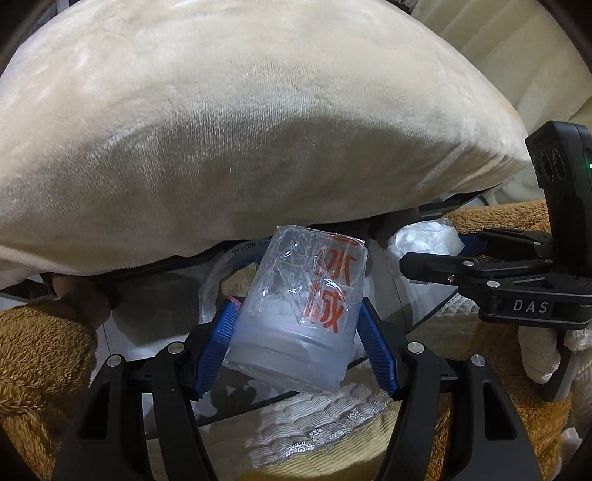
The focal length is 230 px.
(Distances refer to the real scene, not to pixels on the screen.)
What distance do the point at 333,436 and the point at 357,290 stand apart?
9.89 inches

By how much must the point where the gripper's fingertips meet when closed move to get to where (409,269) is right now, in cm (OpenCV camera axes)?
(7.4, -2.0, 0.7)

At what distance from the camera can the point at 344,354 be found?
0.087m

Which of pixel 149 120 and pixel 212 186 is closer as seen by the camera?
pixel 149 120

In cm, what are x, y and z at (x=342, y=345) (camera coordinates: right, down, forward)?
(1.9, 4.1, 8.7)

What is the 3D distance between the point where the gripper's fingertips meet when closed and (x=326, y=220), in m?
0.143

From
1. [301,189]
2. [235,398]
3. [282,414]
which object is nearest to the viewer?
[301,189]

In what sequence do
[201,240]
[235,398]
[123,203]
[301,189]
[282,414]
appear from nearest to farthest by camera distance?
[123,203] < [301,189] < [201,240] < [282,414] < [235,398]

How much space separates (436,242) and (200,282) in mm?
468

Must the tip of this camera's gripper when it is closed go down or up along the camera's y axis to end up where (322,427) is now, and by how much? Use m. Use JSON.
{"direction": "down", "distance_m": 0.217}

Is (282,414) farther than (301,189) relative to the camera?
Yes

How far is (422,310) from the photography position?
2.103 ft

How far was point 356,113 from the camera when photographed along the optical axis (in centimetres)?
11.7

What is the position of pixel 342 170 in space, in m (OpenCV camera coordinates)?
(0.033, -0.056, 0.160)

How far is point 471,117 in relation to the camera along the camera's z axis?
6.94 inches

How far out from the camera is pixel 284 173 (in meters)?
0.140

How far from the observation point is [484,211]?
0.897 feet

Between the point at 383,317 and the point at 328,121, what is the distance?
0.595 metres

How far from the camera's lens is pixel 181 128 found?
3.34 inches

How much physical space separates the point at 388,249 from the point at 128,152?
0.178 metres

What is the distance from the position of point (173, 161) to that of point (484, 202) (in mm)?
1462

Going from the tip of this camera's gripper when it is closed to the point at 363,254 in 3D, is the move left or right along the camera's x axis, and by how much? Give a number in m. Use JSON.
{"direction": "right", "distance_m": 0.034}

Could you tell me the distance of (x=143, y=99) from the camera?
70mm

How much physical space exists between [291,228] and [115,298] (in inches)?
20.55

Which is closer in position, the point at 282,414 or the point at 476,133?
the point at 476,133

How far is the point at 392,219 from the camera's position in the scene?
0.502 metres

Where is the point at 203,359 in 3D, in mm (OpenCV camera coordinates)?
(-34, 41, 71)
